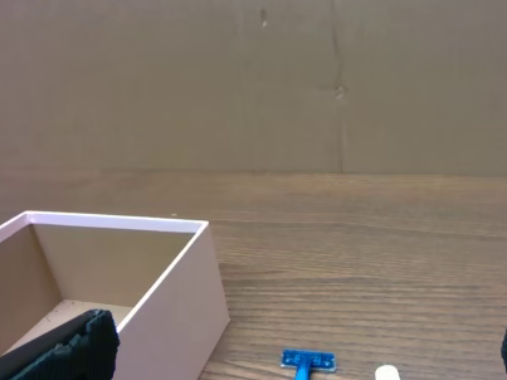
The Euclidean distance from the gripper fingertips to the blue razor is 23.9 cm.
